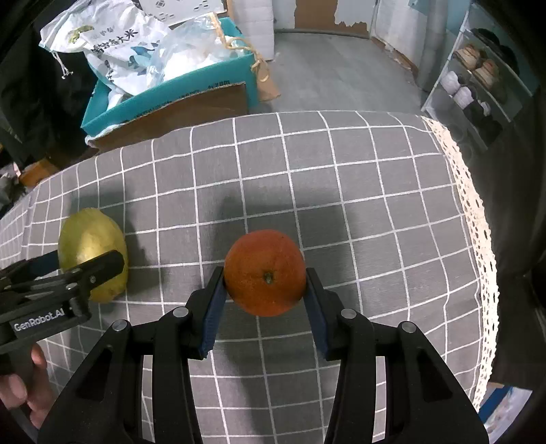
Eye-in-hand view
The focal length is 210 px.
<question>which of the table at (x=375, y=191) and the spot at pixel (x=137, y=135) does the camera see from farther away
A. the spot at pixel (x=137, y=135) B. the table at (x=375, y=191)</question>
<answer>A. the spot at pixel (x=137, y=135)</answer>
<question>Is the spot at pixel (x=233, y=399) nearer the camera than the spot at pixel (x=170, y=126) is?
A. No B. Yes</question>
<answer>B. Yes</answer>
<question>Checking: how far is the spot at pixel (x=224, y=217) from my camera right now?
A. 56 millimeters B. 171 millimeters C. 98 millimeters D. 298 millimeters</question>
<answer>B. 171 millimeters</answer>
<question>Looking at this photo, what's the depth of the spot at pixel (x=403, y=234)?
A. 100 millimeters B. 327 millimeters C. 149 millimeters D. 221 millimeters</question>
<answer>C. 149 millimeters</answer>
<question>Looking at this photo, what's the depth of the spot at pixel (x=188, y=114)?
A. 105 millimeters B. 341 millimeters C. 155 millimeters D. 230 millimeters</question>
<answer>B. 341 millimeters</answer>
<question>Range to the spot at pixel (x=252, y=85)?
A. 208 millimeters B. 328 millimeters</question>
<answer>B. 328 millimeters</answer>
<question>Please compute the straight-line distance between the spot at pixel (x=233, y=399) and the table at (x=375, y=191).
A. 99 millimeters B. 212 millimeters</question>
<answer>B. 212 millimeters</answer>
